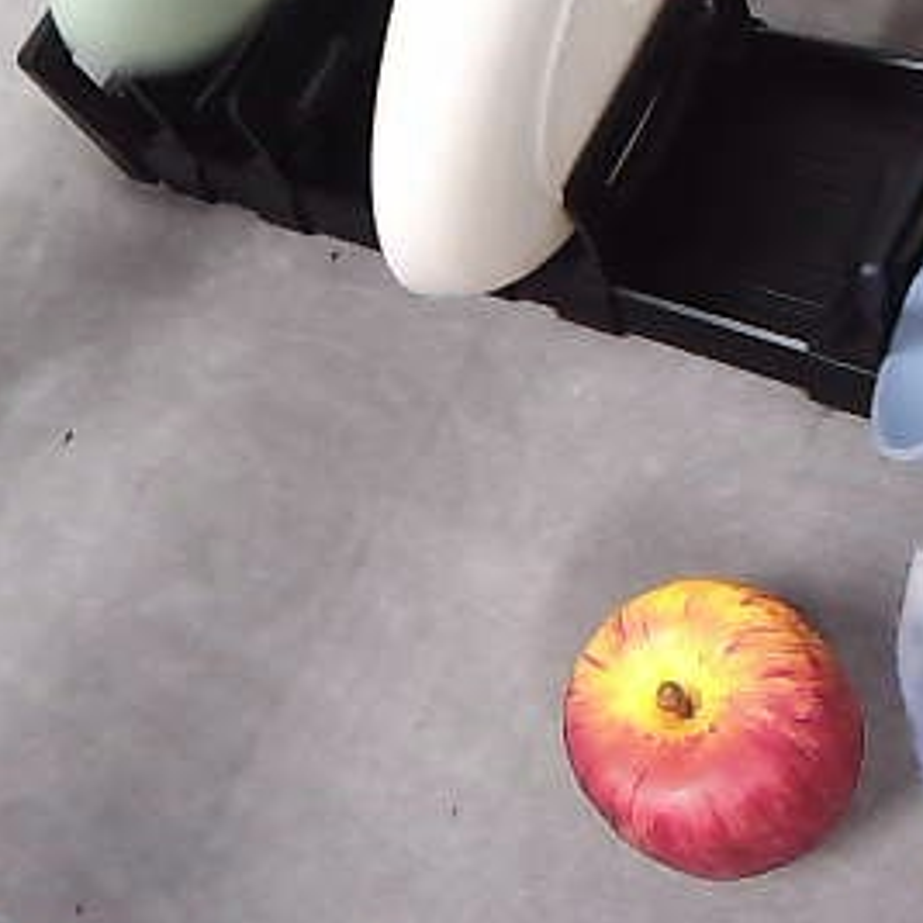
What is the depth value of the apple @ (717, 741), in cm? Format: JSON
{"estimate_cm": 37.2}
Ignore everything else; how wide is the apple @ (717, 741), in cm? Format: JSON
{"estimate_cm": 6.9}
